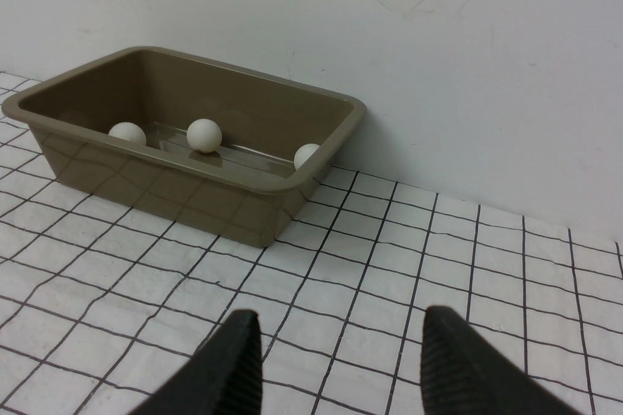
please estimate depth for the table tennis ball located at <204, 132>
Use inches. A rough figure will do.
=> About 25 in.
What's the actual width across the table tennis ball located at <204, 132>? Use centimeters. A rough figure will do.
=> About 4 cm.
